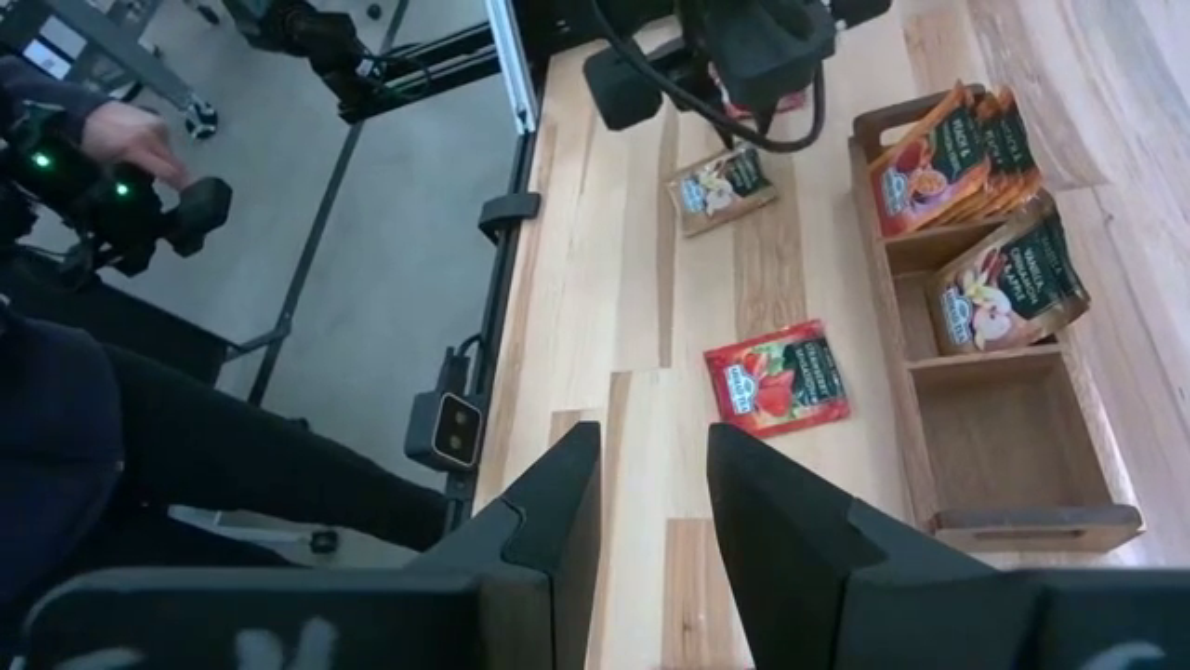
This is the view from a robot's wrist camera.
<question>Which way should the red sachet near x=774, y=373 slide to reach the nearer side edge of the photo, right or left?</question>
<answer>right</answer>
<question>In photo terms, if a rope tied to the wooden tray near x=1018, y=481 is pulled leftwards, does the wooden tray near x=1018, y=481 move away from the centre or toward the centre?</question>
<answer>toward the centre</answer>
